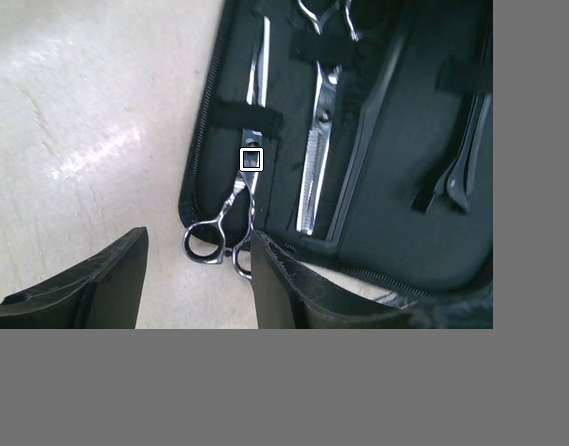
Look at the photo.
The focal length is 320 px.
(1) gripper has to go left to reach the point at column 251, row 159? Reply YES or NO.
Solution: NO.
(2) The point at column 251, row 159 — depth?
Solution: 19.3 centimeters.
